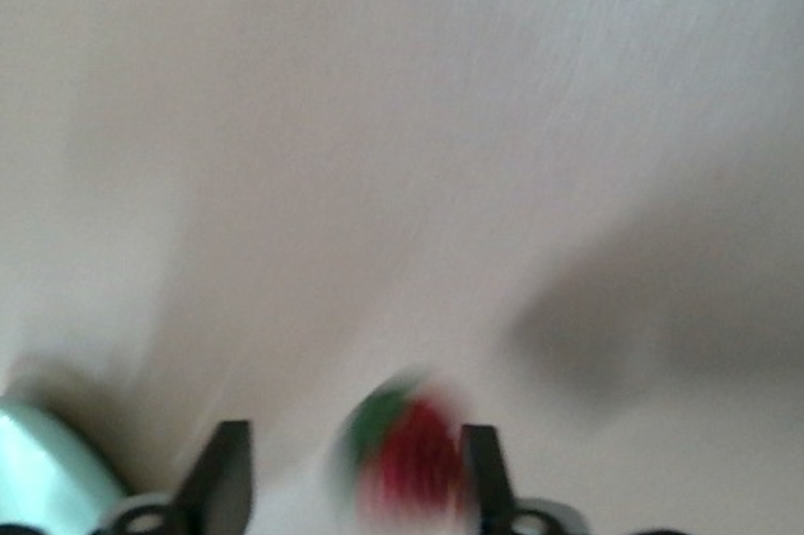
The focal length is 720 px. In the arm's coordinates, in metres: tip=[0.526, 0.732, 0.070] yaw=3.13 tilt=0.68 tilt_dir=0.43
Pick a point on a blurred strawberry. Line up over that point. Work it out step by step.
Blurred strawberry: pixel (409, 453)
Going straight down, the gripper lands at: (364, 459)
Offset right in the picture: about 0.010 m
Offset up in the picture: about 0.005 m
Picture right, in the arm's axes = (cos(yaw), sin(yaw)) = (cos(3.13), sin(3.13)) = (-1.000, 0.012)
Picture up, in the arm's axes = (-sin(yaw), cos(yaw)) = (-0.012, -1.000)
Move = offset right * picture right + offset up * picture up = 0.010 * (-1.000, 0.012) + 0.005 * (-0.012, -1.000) = (-0.010, -0.005) m
Goal = tip + move = (0.526, 0.732) + (-0.010, -0.005) = (0.516, 0.727) m
Distance to move = sqrt((-0.010)^2 + (-0.005)^2) = 0.011 m
Lined up before the move (within 0.02 m)? 0.011 < 0.02, so yes
